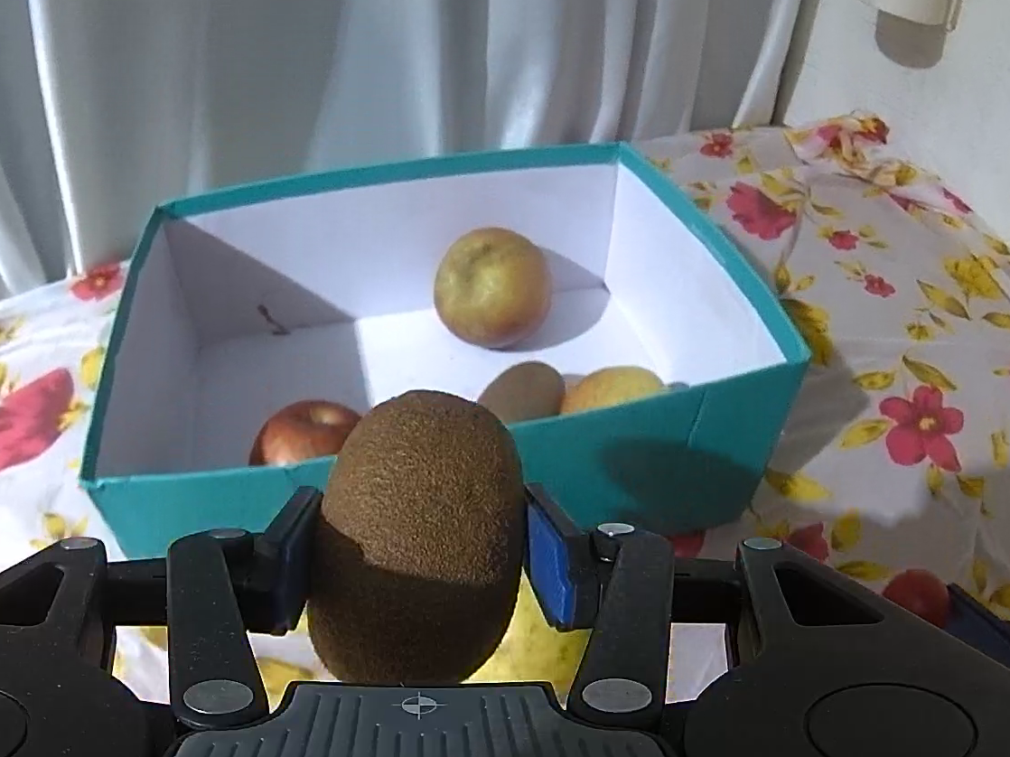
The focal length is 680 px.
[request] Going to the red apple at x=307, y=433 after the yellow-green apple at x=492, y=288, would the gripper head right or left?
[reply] left
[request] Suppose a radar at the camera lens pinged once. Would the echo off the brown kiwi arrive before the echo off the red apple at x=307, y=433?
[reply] yes
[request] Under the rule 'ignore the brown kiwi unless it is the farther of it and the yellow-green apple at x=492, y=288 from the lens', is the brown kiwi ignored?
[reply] yes
